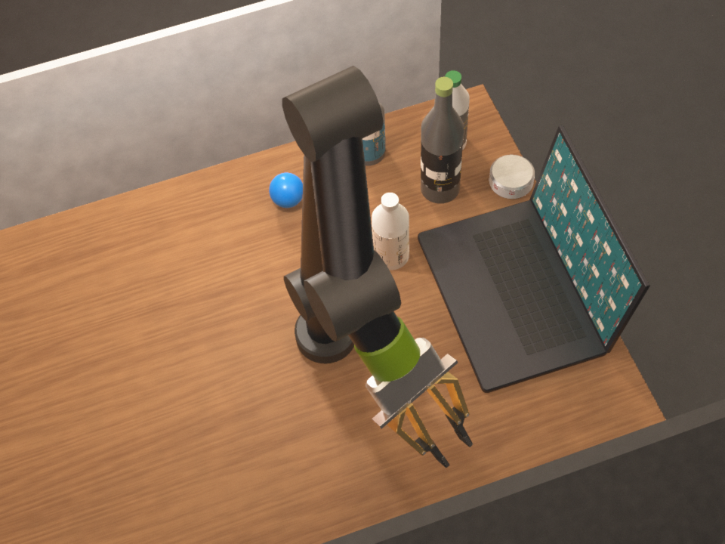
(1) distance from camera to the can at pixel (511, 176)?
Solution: 2.11 m.
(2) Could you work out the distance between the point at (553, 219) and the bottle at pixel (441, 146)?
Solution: 0.25 m.
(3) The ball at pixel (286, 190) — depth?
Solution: 2.08 m.
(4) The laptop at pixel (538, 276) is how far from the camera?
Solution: 2.02 m.
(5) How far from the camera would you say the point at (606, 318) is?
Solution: 1.91 m.
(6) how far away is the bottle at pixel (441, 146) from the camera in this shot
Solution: 1.97 m.
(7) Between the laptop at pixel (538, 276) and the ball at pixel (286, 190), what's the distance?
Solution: 0.49 m.
